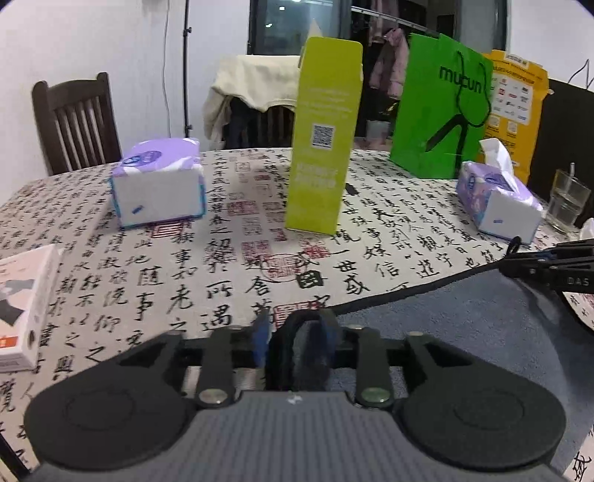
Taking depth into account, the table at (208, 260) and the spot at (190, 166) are 98 millimetres apart.
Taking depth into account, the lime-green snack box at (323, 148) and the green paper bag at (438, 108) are 322 millimetres apart.
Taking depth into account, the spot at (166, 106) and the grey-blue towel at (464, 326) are 1638 millimetres apart.
